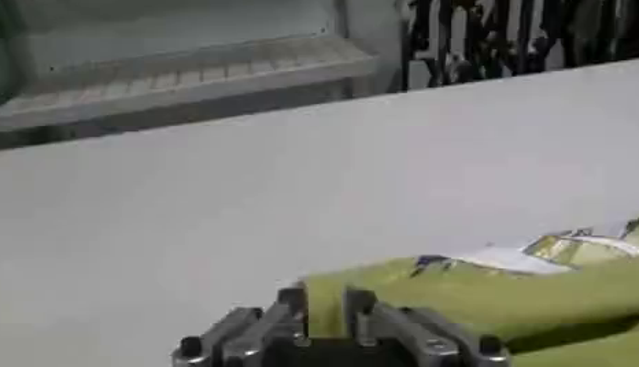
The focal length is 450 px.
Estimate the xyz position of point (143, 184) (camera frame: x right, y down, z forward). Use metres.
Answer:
(-0.174, 0.001, 0.439)

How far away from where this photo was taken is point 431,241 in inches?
12.59

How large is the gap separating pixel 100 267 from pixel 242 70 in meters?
0.825

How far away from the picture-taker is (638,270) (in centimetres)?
26.2

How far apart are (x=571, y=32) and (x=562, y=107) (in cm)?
106.8

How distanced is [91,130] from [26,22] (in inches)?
12.72

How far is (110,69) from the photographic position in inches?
46.24

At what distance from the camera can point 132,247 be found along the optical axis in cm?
34.3

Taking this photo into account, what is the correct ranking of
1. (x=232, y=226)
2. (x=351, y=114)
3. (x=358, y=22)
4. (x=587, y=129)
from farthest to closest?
(x=358, y=22) > (x=351, y=114) > (x=587, y=129) > (x=232, y=226)

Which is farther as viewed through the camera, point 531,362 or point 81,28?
point 81,28

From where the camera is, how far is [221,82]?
99.4 cm

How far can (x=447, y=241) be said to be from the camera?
318mm

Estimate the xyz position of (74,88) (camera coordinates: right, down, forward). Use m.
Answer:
(-0.588, -0.229, 1.057)

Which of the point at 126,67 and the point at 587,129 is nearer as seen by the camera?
the point at 587,129

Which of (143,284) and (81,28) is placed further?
(81,28)

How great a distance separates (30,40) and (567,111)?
1.288m

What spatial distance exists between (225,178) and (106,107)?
663 millimetres

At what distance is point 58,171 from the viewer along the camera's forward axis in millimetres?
483

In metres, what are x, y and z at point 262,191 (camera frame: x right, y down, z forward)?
(-0.052, 0.007, 0.408)

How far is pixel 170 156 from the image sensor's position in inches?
19.35

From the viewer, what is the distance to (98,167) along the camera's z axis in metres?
0.481

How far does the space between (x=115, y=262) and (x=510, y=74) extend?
1.252 metres

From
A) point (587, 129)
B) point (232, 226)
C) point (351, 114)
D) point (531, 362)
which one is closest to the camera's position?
point (531, 362)
